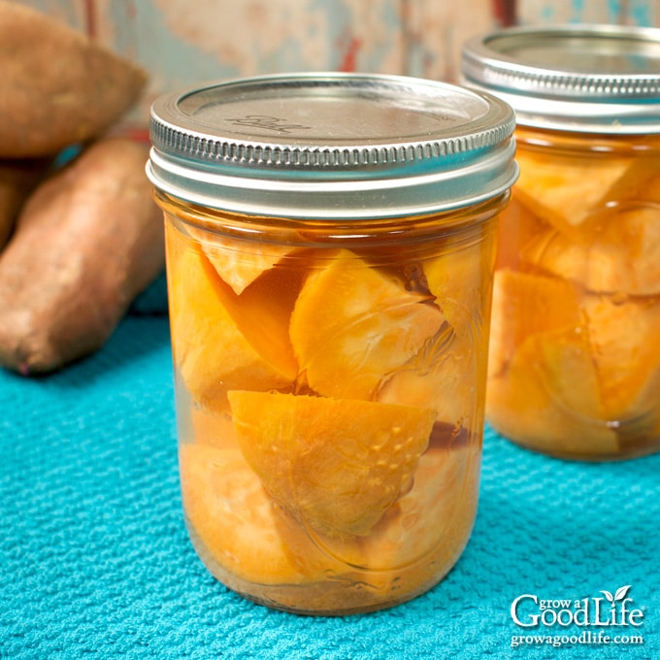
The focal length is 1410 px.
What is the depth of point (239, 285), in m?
0.344
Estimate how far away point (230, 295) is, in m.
0.347
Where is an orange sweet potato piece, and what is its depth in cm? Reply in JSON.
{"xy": [551, 399], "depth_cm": 44.0}
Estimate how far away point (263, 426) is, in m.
0.350
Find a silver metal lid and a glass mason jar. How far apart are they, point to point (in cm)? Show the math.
Silver metal lid: pixel (333, 146), depth ≈ 32.8 cm
Glass mason jar: pixel (329, 326), depth ≈ 34.0 cm
Difference across the image ≈ 4.2 cm
Depth difference = 34.0 − 32.8 = 1.2 cm
Total distance = √(difference across the image² + depth difference²) = √(4.2² + 1.2²) = 4.4 cm
